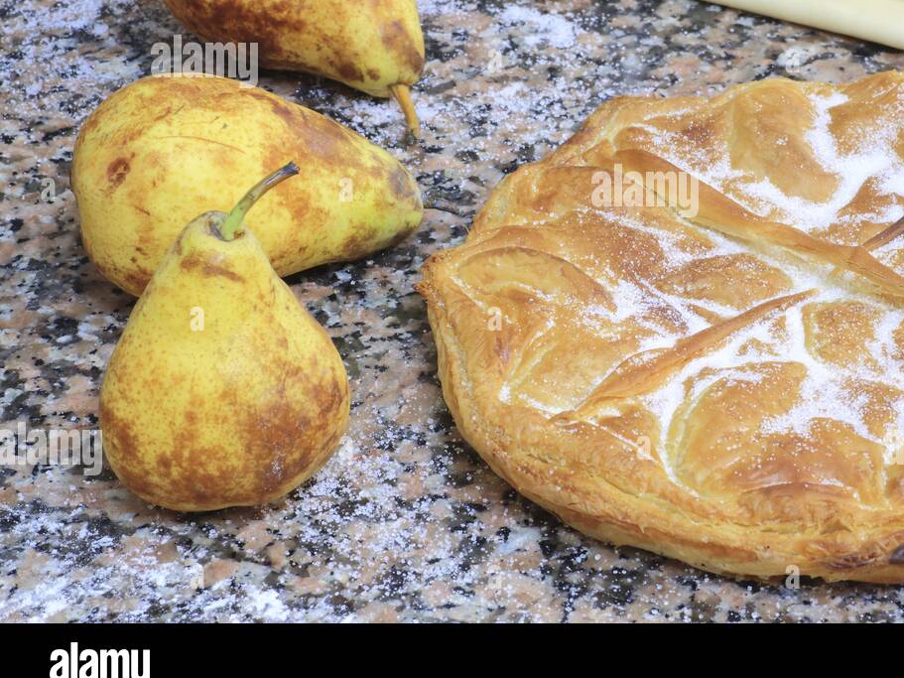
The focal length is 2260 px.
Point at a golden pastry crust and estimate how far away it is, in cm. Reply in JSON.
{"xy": [838, 325], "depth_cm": 66.0}
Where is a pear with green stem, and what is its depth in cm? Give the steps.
Position in the image: (220, 375)
Endpoints: (210, 509), (257, 184)
Size in the image = √((257 - 210)² + (509 - 184)²) = 328 px
Actual size ≈ 9.0 cm
Depth = focal length · actual size / size in the image = 2260 · 9.0 / 328 = 62.0 cm
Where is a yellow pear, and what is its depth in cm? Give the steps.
Position in the image: (214, 162)
Endpoints: (72, 162), (418, 193)
Size in the image = √((418 - 72)² + (193 - 162)²) = 347 px
Actual size ≈ 10.5 cm
Depth = focal length · actual size / size in the image = 2260 · 10.5 / 347 = 68.4 cm
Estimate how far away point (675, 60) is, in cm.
83.8
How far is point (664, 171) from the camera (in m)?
0.717
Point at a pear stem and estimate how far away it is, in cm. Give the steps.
Position in the image: (252, 200)
Endpoints: (219, 234), (295, 162)
Size in the image = √((295 - 219)² + (234 - 162)²) = 105 px
Actual size ≈ 2.8 cm
Depth = focal length · actual size / size in the image = 2260 · 2.8 / 105 = 60.3 cm
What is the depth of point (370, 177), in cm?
71.8
